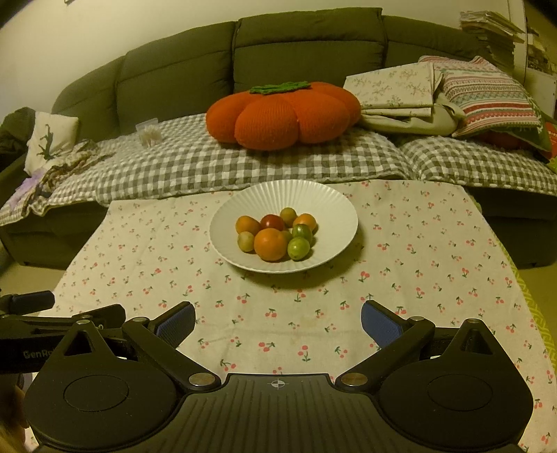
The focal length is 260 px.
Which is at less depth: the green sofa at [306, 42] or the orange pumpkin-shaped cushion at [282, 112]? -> That's the orange pumpkin-shaped cushion.
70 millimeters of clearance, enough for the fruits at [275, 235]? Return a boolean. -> true
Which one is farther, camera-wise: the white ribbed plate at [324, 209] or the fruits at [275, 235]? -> The white ribbed plate is the farther one.
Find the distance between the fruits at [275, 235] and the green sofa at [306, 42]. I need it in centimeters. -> 85.4 centimeters or so.
